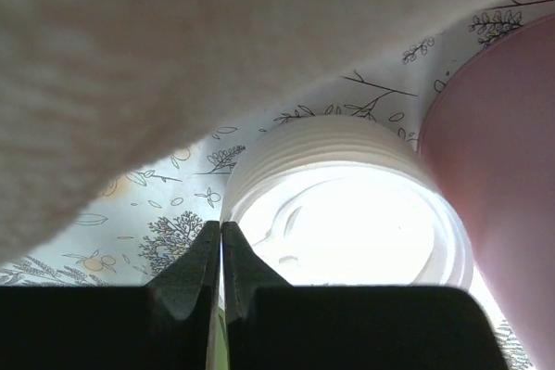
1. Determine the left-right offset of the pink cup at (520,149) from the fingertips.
95 mm to the right
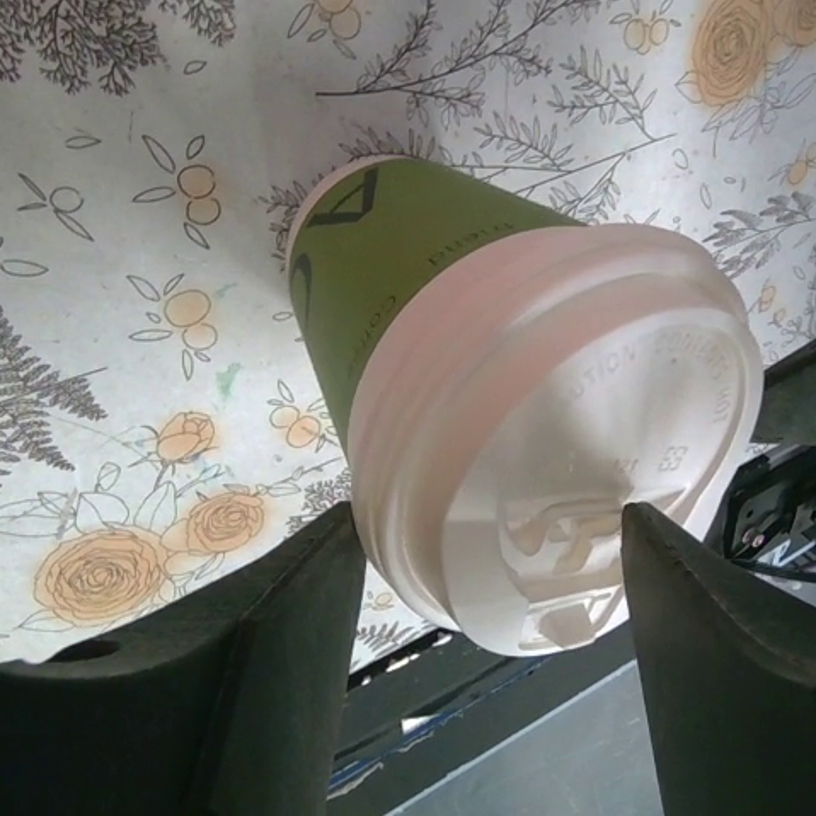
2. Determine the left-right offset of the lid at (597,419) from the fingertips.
18 mm to the right
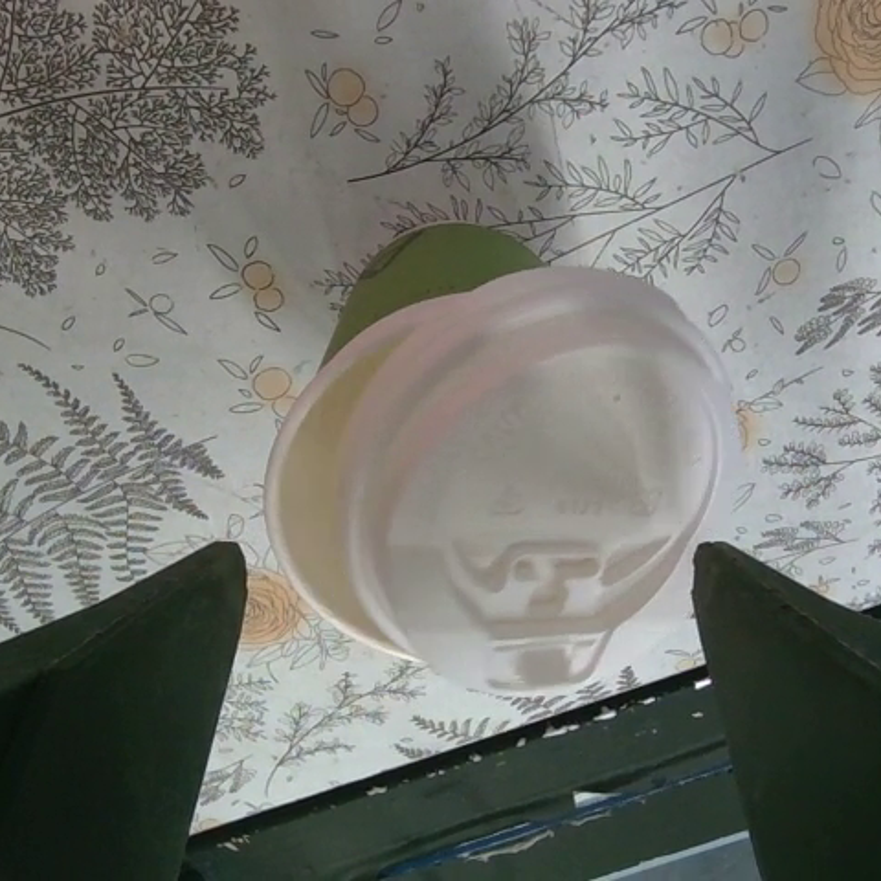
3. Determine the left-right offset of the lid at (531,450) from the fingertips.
10 mm to the right
